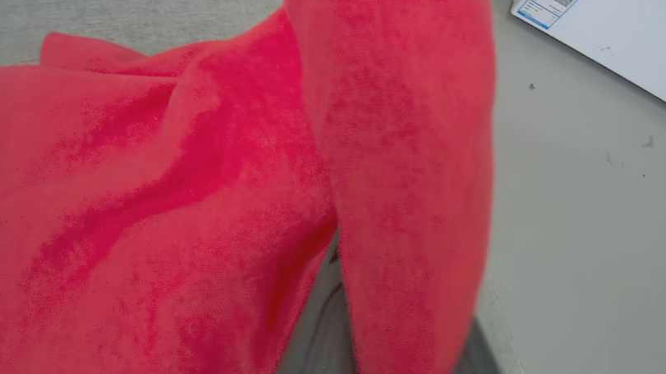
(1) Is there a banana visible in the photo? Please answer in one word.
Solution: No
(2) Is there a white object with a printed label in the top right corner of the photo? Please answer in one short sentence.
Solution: Yes, a white object bearing a printed label is partly visible in the top right corner.
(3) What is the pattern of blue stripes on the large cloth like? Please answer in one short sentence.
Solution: The large cloth has no blue stripes; it is a plain pinkish red.
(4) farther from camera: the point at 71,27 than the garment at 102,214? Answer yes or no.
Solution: yes
